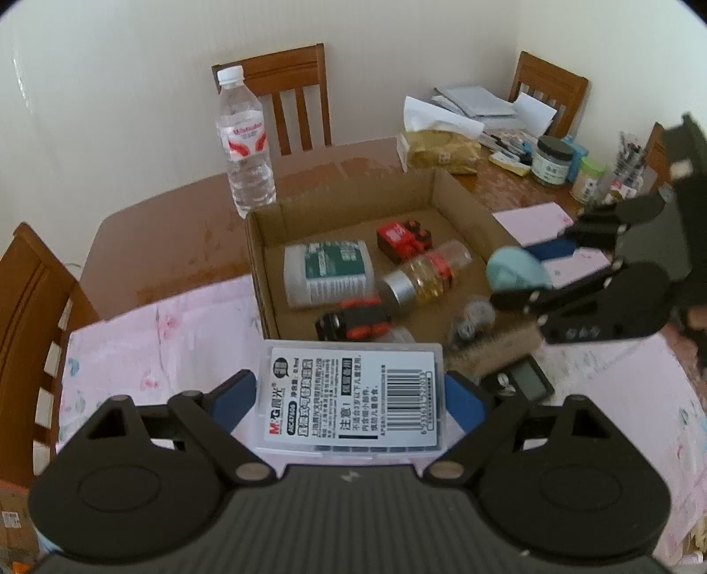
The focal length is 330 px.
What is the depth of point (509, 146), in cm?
56.3
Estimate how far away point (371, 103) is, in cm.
115.8
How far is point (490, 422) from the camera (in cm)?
7.7
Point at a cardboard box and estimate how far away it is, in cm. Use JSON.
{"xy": [344, 208], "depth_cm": 39.7}
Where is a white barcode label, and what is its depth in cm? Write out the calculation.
Pixel: (325, 397)
Opposite edges: (264, 395), (436, 399)
Apparent span = sqrt((436 - 264)^2 + (399 - 395)^2) = 172 px
Real span: about 7.3 cm
Distance from the camera = focal length * real span / apparent span = 330 * 7.3 / 172 = 14.0 cm
